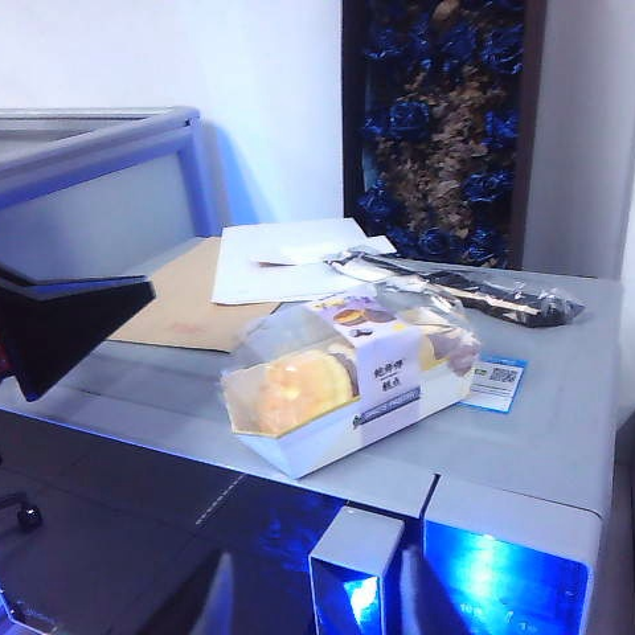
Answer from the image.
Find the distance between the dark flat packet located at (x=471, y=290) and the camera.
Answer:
48.7 centimeters
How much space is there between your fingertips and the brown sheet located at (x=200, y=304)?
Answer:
43.1 centimeters
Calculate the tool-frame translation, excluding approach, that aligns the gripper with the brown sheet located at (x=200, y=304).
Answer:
14.3 centimeters left, 17.3 centimeters down
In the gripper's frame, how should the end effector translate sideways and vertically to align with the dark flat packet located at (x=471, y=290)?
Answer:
8.1 centimeters right, 15.6 centimeters down
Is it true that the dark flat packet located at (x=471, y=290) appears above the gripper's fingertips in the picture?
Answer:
yes
